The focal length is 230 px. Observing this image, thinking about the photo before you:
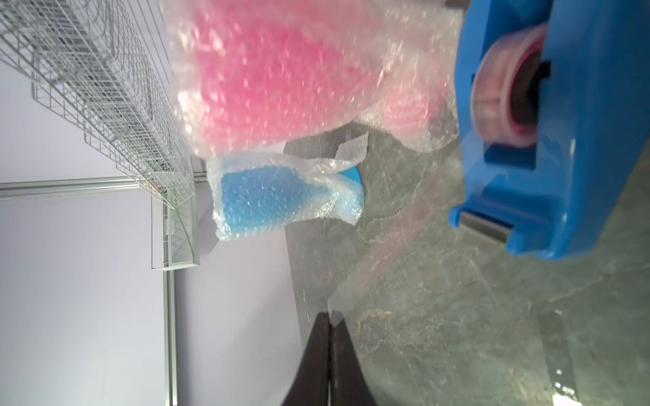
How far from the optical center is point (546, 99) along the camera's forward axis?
8.4 centimetres

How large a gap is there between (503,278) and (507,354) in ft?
0.156

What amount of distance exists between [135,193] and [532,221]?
1.004 m

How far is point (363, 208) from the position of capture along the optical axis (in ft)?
0.982

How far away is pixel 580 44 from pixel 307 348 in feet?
0.422

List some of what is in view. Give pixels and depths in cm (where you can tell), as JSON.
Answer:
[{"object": "blue tape dispenser", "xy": [562, 158], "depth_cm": 8.8}, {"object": "clear tape strip", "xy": [386, 259]}, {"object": "pink wine glass", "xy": [275, 76]}, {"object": "blue wine glass", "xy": [268, 200]}]

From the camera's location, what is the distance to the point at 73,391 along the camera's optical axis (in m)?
0.611

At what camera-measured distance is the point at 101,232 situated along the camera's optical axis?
0.723 m

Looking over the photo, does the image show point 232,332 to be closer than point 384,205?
No

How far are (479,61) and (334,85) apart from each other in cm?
6.8

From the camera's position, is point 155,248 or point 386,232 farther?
point 155,248

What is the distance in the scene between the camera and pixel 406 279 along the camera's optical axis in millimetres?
234

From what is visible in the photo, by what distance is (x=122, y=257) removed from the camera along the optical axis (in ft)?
2.354

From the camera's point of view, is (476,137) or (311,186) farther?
(311,186)

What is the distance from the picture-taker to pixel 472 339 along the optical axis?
170 millimetres

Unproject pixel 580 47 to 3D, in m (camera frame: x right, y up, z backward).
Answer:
(0.082, 0.045, -0.073)

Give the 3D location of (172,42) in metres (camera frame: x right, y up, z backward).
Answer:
(-0.058, 0.055, -0.086)

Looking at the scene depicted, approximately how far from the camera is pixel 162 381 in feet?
2.151
